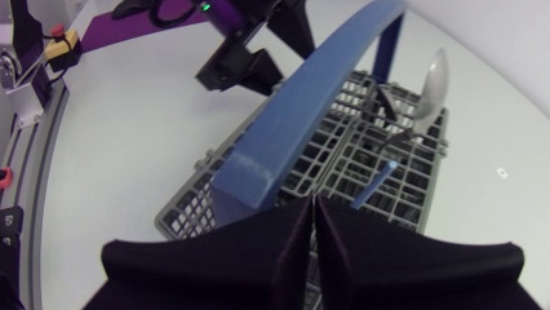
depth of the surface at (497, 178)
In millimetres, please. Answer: 324 mm
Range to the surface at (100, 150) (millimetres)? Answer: 364 mm
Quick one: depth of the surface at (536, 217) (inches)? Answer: 10.8 in
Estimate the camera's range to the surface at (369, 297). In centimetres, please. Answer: 3.9 cm
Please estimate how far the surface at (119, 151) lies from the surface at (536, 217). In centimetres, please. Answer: 57.7 cm
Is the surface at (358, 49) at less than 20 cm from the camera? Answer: yes
